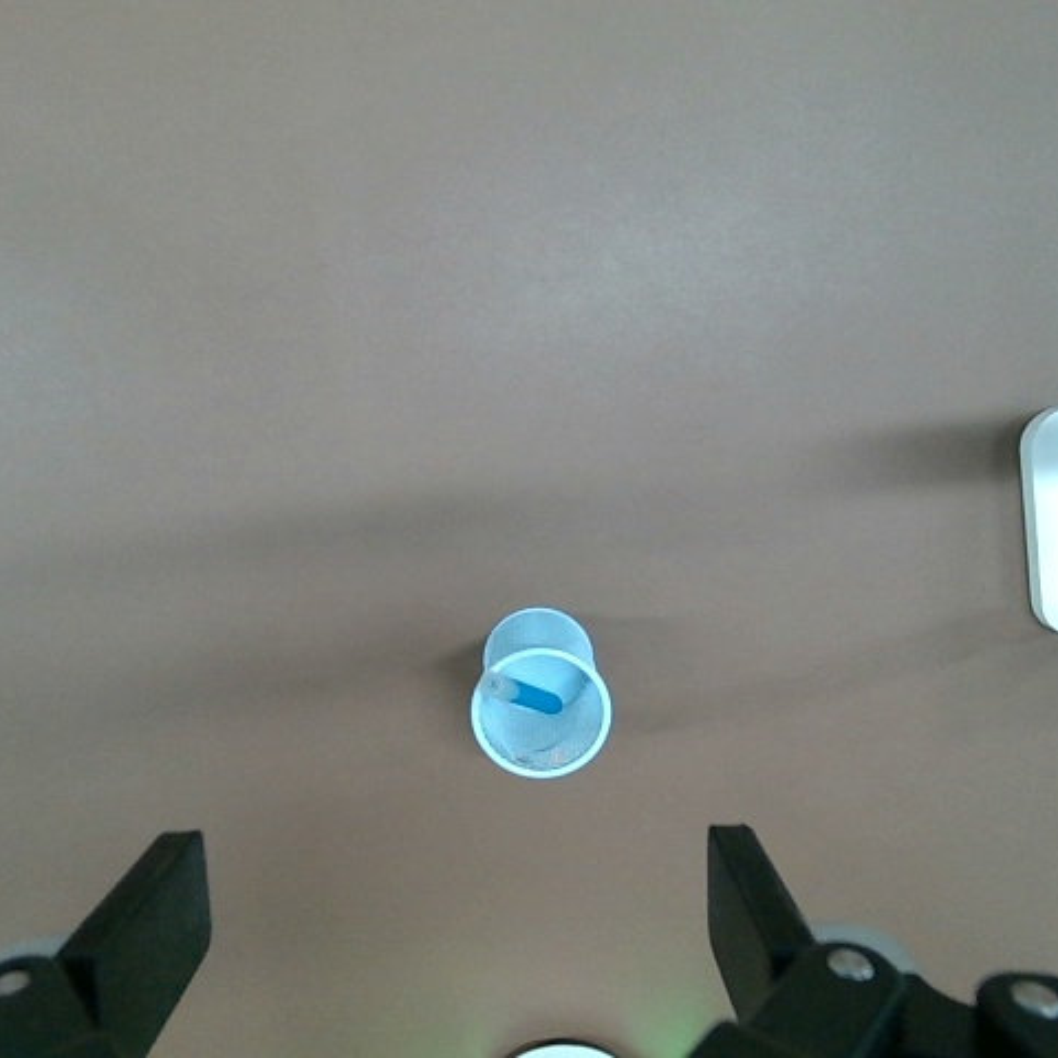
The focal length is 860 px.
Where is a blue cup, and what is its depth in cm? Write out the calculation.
Pixel: (543, 719)
Edges: (541, 609), (541, 779)
Size in pixels = 779 - 609 = 170 px
Physical size ≈ 12.4 cm
Distance = focal length · physical size / size in pixels = 860 · 12.4 / 170 = 62.7 cm
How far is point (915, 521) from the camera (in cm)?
61.9
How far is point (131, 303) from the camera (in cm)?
59.5
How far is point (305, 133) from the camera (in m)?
0.573
